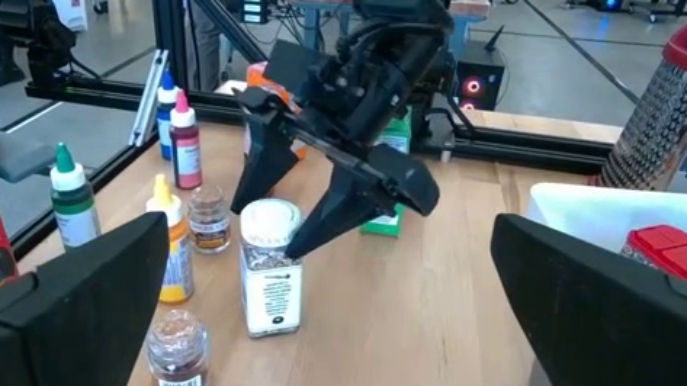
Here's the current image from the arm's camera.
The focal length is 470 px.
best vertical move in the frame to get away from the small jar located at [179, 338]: up
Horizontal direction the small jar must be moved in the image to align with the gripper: right.
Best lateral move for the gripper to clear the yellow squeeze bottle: right.
